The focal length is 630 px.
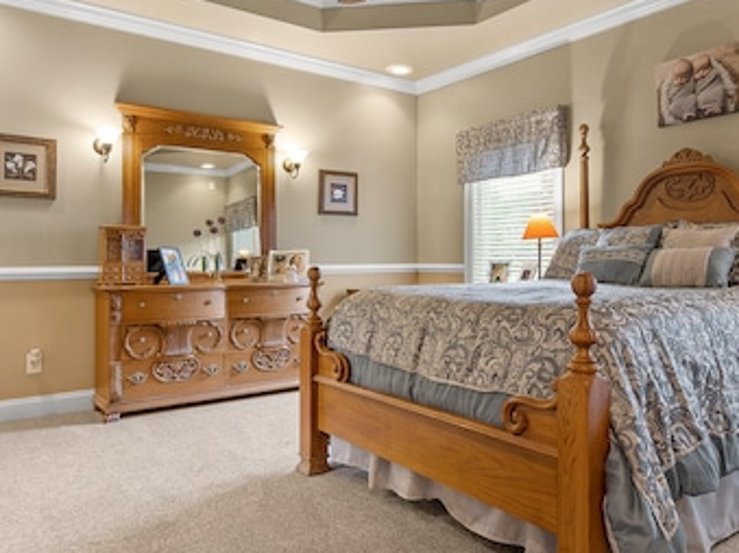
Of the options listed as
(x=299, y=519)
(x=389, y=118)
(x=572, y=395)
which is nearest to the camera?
(x=572, y=395)

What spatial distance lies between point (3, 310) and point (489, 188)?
3.74 metres

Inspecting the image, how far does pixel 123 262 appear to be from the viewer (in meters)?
4.32

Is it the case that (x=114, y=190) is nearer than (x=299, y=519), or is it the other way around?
(x=299, y=519)

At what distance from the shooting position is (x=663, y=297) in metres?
2.30

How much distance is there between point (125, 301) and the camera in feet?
13.6

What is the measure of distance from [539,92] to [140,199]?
124 inches

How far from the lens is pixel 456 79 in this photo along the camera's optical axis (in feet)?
18.7

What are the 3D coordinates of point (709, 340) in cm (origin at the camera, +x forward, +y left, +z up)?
(211, -119, -22)

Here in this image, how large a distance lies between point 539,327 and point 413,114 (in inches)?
177

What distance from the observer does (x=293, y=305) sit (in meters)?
4.76

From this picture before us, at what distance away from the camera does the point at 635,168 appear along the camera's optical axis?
4168 mm

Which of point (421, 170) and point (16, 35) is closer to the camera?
point (16, 35)

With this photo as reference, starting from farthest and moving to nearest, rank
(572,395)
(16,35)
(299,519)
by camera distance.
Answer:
1. (16,35)
2. (299,519)
3. (572,395)

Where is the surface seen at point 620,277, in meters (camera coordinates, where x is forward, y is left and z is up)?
(3.31, -1.37, 0.00)

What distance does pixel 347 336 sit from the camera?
2891mm

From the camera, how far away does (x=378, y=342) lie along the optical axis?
269 cm

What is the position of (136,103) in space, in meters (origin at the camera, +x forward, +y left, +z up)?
(4.69, 1.67, 1.26)

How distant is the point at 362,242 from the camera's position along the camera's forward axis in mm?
5831

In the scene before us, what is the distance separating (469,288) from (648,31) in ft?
8.20

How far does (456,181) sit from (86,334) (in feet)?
10.7

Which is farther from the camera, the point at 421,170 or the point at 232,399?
the point at 421,170

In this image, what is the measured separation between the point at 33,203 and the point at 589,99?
3910 millimetres
